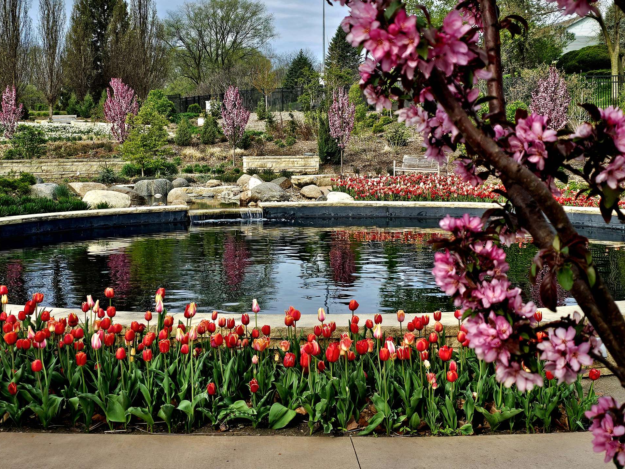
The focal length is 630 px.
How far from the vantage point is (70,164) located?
27.8 metres

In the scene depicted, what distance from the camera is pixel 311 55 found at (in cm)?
5519

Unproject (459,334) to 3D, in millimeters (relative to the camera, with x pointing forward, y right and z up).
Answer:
(3700, 870, -592)

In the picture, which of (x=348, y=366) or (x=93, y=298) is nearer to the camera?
(x=348, y=366)

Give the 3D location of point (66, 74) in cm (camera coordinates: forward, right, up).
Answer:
(4249, -1661, 1080)

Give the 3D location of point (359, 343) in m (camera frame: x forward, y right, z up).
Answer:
(3.35, 0.25, -0.59)

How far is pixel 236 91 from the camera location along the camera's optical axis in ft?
94.5

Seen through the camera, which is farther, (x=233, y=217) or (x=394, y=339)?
(x=233, y=217)

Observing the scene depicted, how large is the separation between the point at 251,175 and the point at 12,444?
2361cm

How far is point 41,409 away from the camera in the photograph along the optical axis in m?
3.34

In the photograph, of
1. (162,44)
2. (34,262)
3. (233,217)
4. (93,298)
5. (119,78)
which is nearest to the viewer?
(93,298)

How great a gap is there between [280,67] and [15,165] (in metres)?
37.0

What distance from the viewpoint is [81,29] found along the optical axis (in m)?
41.7

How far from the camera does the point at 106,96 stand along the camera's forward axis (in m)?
39.7

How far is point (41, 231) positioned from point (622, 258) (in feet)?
36.2

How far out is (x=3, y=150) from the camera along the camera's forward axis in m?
29.5

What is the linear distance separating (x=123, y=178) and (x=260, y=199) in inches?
300

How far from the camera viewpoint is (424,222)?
15206 mm

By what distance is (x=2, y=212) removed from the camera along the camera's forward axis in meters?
13.1

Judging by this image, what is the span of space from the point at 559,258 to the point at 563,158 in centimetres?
27

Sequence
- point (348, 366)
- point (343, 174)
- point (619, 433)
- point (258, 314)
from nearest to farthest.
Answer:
point (619, 433) < point (348, 366) < point (258, 314) < point (343, 174)

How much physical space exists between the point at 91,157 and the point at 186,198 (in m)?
10.1

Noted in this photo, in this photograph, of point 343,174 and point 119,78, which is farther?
point 119,78
